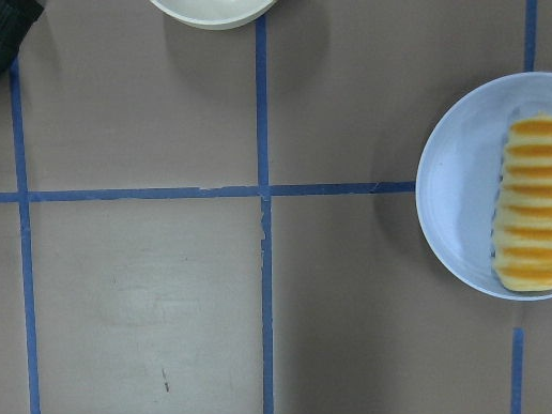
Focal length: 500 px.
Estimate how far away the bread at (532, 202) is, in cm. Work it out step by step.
Actual span ≈ 15.0 cm
Edges: (532, 118), (532, 290)
Span in the image = 290 − 118 = 172 px
Depth = focal length × actual span ÷ span in the image = 500 × 15.0 ÷ 172 = 43.6 cm
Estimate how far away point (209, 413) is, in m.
0.504
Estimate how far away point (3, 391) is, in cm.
51.6
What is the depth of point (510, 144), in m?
0.442
